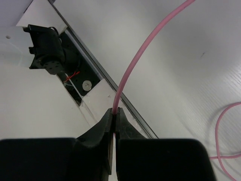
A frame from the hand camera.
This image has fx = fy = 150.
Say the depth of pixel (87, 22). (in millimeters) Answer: 419 mm.
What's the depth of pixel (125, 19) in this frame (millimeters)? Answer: 374 mm.
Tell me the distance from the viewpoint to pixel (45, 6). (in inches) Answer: Depth: 18.8 in.
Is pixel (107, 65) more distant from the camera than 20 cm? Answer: Yes
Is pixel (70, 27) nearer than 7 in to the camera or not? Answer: No
